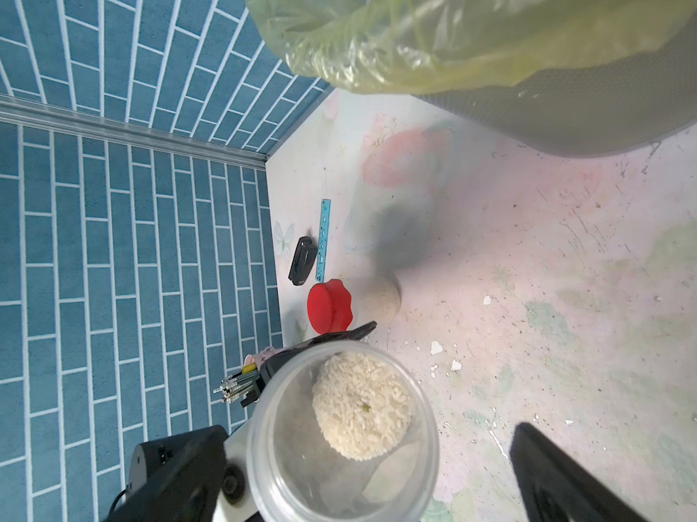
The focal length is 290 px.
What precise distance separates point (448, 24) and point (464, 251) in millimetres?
328

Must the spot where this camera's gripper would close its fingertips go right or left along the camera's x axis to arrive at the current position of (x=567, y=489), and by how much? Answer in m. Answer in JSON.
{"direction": "right", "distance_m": 0.047}

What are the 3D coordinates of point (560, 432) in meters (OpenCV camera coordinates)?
(0.219, 0.165, 0.290)

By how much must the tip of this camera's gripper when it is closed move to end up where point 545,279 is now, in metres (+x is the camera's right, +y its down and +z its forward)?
(0.203, -0.036, 0.208)

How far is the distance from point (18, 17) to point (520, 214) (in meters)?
0.695

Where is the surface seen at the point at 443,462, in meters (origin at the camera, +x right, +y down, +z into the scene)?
(0.133, 0.262, 0.396)

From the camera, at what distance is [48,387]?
54.7 centimetres

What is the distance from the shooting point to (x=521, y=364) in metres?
0.320

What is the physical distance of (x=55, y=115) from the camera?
59.6cm

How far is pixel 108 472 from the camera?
0.576m

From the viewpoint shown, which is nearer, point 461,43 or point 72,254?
point 461,43

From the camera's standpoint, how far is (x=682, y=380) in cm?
22.5

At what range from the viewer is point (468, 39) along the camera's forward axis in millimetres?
74

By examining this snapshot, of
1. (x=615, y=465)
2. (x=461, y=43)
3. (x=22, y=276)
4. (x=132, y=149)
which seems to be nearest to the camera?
(x=461, y=43)

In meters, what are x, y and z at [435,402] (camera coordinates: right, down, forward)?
(0.123, 0.188, 0.406)

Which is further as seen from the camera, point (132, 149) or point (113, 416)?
point (132, 149)

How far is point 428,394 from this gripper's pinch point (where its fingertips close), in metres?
0.363

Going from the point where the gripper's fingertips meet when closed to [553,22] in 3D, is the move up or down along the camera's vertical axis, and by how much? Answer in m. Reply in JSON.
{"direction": "up", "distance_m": 0.105}

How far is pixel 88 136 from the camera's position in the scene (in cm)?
63.5

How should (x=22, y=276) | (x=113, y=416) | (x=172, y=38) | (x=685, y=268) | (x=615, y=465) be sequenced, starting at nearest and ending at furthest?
(x=685, y=268), (x=615, y=465), (x=172, y=38), (x=22, y=276), (x=113, y=416)

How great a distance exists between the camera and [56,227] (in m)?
0.588

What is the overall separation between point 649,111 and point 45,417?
88.7 cm

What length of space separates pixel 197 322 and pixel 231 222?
0.253 metres

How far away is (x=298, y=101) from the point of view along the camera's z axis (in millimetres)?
652

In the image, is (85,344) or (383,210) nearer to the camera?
(383,210)

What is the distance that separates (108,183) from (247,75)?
0.368 m

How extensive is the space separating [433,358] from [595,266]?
0.719 feet
